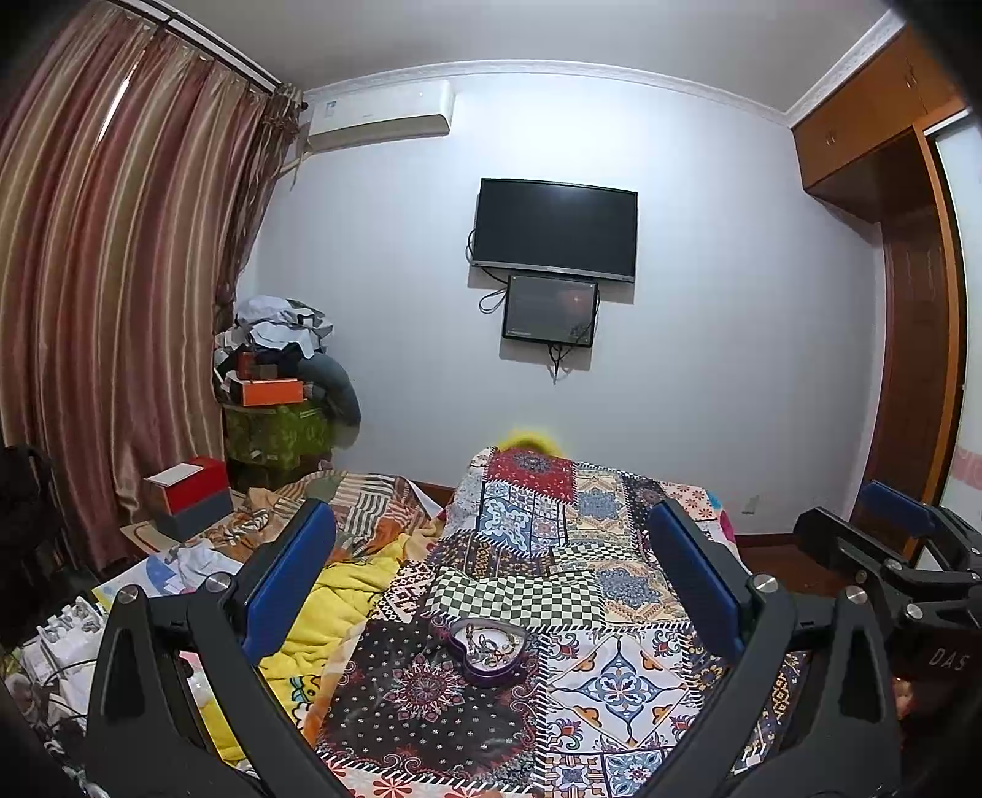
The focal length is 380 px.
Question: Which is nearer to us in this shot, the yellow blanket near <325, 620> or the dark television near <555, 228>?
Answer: The yellow blanket

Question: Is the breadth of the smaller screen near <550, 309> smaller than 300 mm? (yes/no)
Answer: No

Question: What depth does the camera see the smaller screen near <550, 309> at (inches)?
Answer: 62.6 in

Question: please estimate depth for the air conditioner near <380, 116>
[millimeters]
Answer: 1512 mm

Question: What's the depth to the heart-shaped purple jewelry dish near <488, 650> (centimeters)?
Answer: 38.8 cm

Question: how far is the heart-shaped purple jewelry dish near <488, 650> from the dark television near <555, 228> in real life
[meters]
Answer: 1.590 m

